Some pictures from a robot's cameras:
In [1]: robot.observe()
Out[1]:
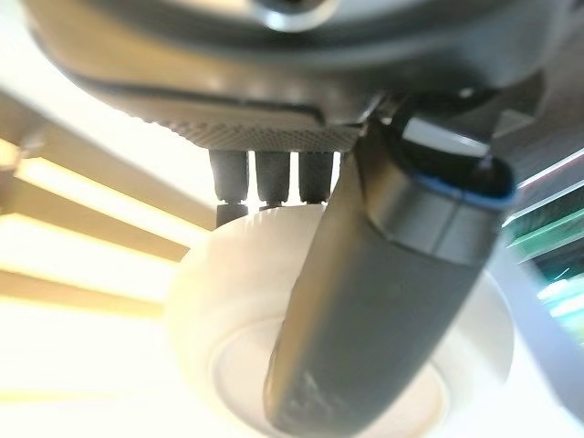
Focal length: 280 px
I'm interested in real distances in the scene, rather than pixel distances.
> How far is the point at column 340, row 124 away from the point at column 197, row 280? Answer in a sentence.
The Euclidean distance from the point at column 340, row 124 to the point at column 197, row 280 measures 8.0 centimeters.
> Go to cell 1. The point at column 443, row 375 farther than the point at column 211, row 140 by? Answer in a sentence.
Depth-wise, the point at column 443, row 375 exceeds the point at column 211, row 140 by 2.4 centimeters.
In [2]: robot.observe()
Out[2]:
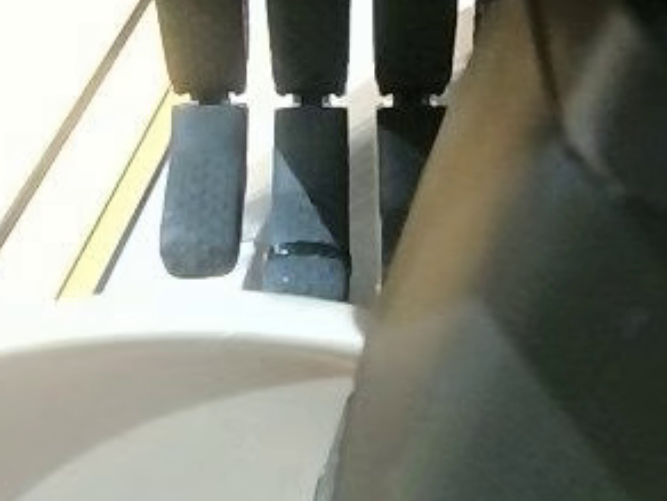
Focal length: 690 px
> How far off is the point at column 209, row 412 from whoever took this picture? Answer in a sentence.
From where the picture was taken, the point at column 209, row 412 is about 12.6 centimeters away.
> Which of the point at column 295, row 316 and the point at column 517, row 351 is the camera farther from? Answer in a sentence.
Comparing the point at column 295, row 316 with the point at column 517, row 351, the object at greater depth is the point at column 295, row 316.
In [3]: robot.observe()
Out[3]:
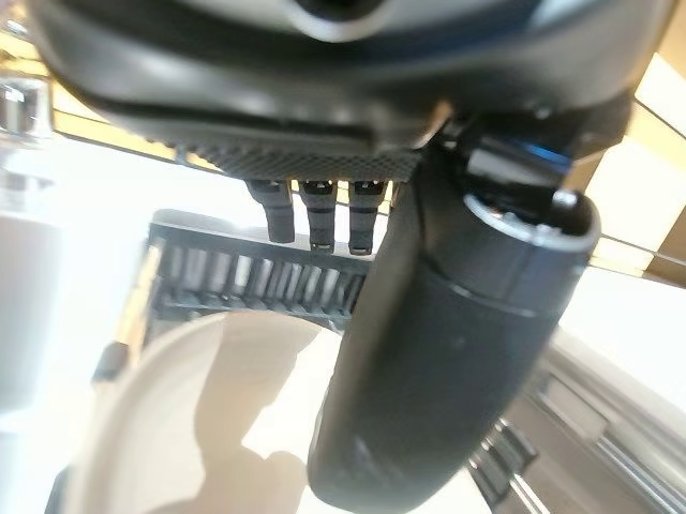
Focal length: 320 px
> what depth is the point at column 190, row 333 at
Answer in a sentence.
The camera sees the point at column 190, row 333 at a depth of 14.5 centimeters.
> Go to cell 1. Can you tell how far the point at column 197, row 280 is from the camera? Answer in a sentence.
Measured from the camera, the point at column 197, row 280 is 10.8 centimeters away.
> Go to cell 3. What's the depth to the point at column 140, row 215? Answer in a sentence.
The camera sees the point at column 140, row 215 at a depth of 25.3 centimeters.
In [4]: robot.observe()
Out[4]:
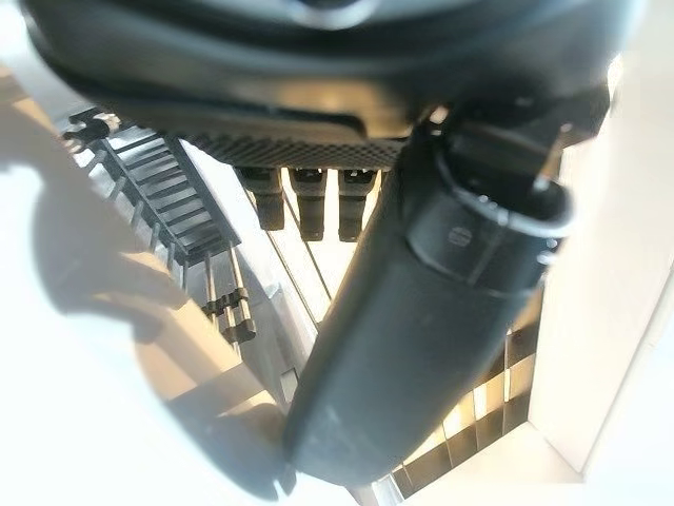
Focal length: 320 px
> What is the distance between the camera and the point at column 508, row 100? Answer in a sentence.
The point at column 508, row 100 sits 5.3 centimeters from the camera.
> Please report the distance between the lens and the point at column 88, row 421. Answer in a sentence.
The point at column 88, row 421 has a depth from the camera of 8.4 centimeters.
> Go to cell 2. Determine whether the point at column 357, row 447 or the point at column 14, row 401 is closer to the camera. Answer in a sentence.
Between the point at column 357, row 447 and the point at column 14, row 401, the lens is nearest to the point at column 357, row 447.
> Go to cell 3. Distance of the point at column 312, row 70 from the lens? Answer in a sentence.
The image puts the point at column 312, row 70 at a depth of 4.7 centimeters.
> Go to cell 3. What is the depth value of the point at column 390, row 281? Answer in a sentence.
As far as I can tell, the point at column 390, row 281 is 6.3 centimeters from the camera.
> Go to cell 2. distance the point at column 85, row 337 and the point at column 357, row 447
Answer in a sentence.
The straight-line distance between the point at column 85, row 337 and the point at column 357, row 447 is 4.7 centimeters.
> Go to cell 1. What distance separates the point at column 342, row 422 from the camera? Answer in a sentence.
The point at column 342, row 422 appears at a camera distance of 8.8 centimeters.
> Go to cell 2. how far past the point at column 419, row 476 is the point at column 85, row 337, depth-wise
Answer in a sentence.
The distance from the camera to the point at column 85, row 337 minus the distance to the point at column 419, row 476 comes out to 3.1 centimeters.
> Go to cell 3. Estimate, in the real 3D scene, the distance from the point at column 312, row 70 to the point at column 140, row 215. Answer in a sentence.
A string stretched from the point at column 312, row 70 to the point at column 140, row 215 would measure 26.2 centimeters.
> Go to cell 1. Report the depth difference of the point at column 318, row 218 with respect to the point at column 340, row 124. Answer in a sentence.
The depth gap between the point at column 340, row 124 and the farther point at column 318, row 218 is 3.8 centimeters.
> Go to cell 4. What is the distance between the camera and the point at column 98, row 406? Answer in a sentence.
The camera depth at the point at column 98, row 406 is 8.7 centimeters.
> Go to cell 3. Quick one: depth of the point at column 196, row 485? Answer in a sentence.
The point at column 196, row 485 sits 14.9 centimeters from the camera.
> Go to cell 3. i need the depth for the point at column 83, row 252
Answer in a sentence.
As far as I can tell, the point at column 83, row 252 is 23.7 centimeters from the camera.
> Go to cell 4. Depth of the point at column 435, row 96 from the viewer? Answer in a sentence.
Along the camera's viewing axis, the point at column 435, row 96 is 5.4 centimeters out.
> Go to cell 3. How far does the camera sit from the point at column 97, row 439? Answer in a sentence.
The camera depth at the point at column 97, row 439 is 11.7 centimeters.
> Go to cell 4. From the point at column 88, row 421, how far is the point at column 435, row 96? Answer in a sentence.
Measured in 3D, the distance from the point at column 88, row 421 to the point at column 435, row 96 is 11.2 centimeters.
